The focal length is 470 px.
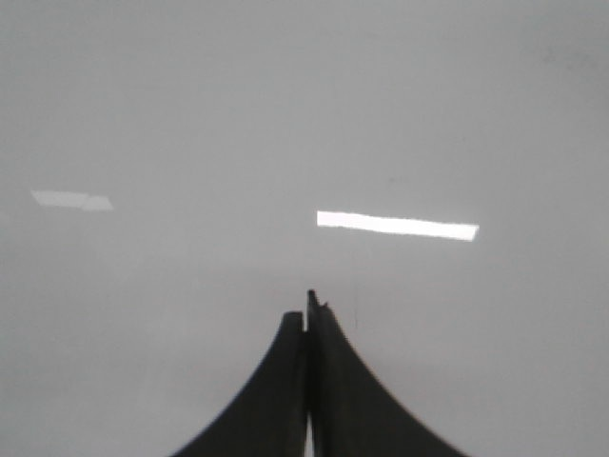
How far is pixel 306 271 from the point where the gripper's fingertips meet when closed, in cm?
21.3

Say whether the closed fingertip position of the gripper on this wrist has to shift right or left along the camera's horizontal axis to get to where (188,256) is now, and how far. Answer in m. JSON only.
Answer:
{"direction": "left", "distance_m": 0.085}

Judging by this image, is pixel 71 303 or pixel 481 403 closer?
pixel 481 403

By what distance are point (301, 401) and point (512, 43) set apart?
1.094 feet

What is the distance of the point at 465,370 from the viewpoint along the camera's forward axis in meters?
0.314

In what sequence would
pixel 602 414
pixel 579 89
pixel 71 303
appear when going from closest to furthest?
pixel 602 414
pixel 579 89
pixel 71 303

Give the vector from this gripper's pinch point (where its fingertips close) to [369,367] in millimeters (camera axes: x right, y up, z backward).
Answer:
(43, -70, -204)

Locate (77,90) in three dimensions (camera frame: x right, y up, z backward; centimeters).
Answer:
(-17.0, 9.6, -36.0)

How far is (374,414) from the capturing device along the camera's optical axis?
71mm

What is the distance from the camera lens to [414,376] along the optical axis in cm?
31.7

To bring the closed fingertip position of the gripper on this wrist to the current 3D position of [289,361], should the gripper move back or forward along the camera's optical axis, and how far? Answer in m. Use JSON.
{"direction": "back", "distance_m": 0.029}

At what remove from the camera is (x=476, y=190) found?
323mm

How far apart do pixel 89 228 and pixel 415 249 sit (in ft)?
0.780

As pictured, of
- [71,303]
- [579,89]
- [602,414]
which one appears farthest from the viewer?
[71,303]

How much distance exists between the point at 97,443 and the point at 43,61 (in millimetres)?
288

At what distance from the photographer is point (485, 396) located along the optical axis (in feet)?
1.022

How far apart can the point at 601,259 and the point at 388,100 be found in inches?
6.97

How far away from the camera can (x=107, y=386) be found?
340 millimetres

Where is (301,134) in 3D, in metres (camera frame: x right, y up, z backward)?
(0.000, 0.060, -0.339)

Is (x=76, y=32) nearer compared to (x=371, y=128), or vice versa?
(x=371, y=128)

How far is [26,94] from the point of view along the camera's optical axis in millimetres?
364

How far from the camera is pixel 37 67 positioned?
0.365 m

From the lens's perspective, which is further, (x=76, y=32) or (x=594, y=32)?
(x=76, y=32)

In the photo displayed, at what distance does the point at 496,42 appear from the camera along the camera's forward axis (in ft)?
1.094

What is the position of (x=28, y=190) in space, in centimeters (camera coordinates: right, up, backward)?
(-20.7, 2.0, -35.8)

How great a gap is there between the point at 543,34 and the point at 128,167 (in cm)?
31.2

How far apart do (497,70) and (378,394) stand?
1.025 ft
